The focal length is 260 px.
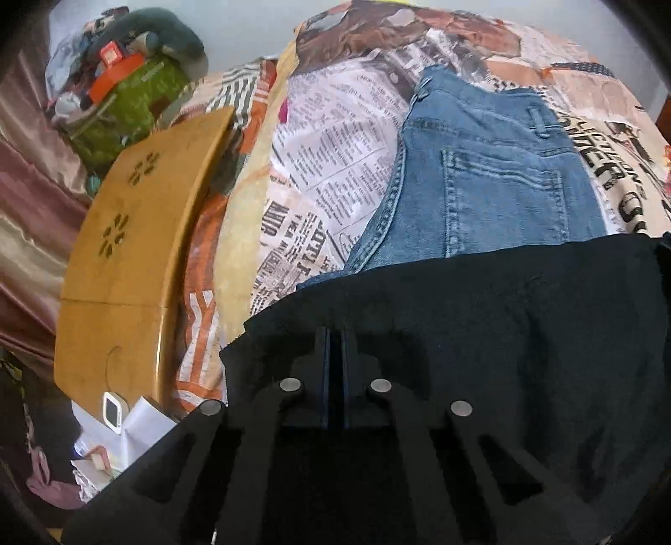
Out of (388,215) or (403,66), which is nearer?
(388,215)

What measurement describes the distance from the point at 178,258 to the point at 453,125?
0.316m

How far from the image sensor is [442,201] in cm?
18.9

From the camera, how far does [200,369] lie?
234 millimetres

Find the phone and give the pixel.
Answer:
(112, 412)

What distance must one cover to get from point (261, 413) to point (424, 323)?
4.05 inches

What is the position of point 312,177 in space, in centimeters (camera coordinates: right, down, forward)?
(-2.1, -8.0, 21.3)

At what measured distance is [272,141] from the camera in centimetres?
21.1

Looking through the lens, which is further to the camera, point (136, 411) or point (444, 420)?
point (136, 411)

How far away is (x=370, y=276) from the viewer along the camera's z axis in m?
0.154

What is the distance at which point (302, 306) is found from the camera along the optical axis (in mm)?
145

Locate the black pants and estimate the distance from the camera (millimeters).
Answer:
[482, 336], 135 millimeters

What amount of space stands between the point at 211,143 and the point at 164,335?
27.1 centimetres

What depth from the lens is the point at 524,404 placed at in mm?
113

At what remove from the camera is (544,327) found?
129mm

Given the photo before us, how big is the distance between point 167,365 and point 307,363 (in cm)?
21.0

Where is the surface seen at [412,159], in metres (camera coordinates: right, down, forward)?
(0.066, -0.096, 0.204)

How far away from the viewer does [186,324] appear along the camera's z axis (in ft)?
0.825

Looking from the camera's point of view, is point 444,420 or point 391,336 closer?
point 444,420
